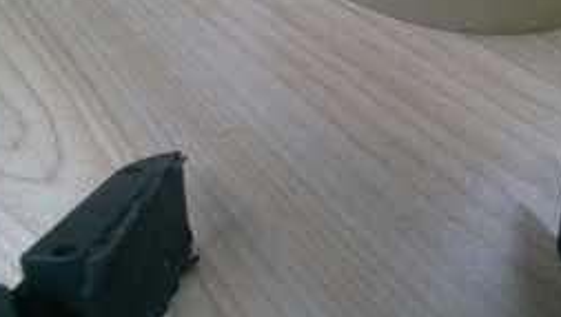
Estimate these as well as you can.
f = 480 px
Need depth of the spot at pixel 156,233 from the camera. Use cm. 7.0
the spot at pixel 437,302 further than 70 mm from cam Yes.
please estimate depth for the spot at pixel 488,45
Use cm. 12.2
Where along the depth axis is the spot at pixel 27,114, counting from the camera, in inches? 4.9
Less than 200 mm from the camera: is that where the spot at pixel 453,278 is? Yes.
